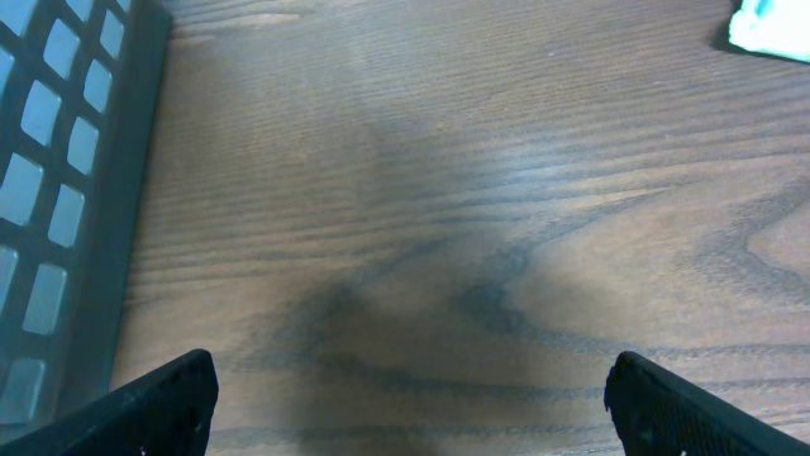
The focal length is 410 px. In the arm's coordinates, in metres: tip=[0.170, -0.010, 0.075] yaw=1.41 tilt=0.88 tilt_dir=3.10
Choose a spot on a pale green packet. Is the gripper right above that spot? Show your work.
Pale green packet: pixel (768, 29)
Spot straight below the gripper: (432, 391)
Error right in the image ≈ 0.184 m
Error up in the image ≈ 0.181 m
Image right, in the arm's axes = (cos(yaw), sin(yaw)) = (cos(1.41), sin(1.41)) = (0.160, 0.987)
Image up, in the arm's axes = (-sin(yaw), cos(yaw)) = (-0.987, 0.160)
Move = error right × image right + error up × image up = 0.184 × (0.160, 0.987) + 0.181 × (-0.987, 0.160) = (-0.149, 0.211) m
Goal = tip + move = (0.170, -0.010) + (-0.149, 0.211) = (0.021, 0.201) m
Length of the move = √((-0.149)² + 0.211²) = 0.258 m
Lined up (within 0.02 m)? 0.258 ≥ 0.02, so no
